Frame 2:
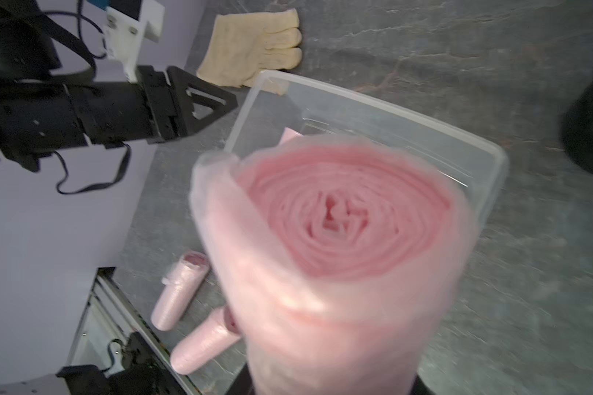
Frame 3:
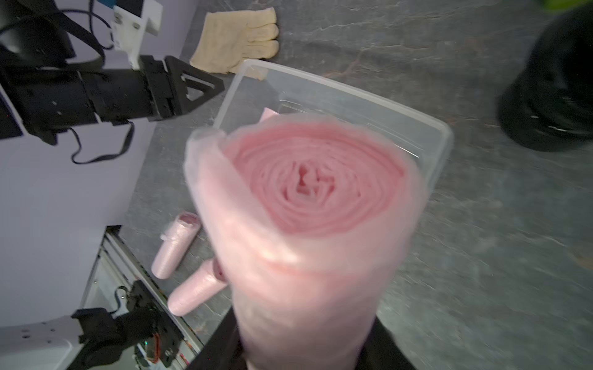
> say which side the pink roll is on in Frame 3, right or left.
Left.
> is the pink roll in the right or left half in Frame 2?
Left.
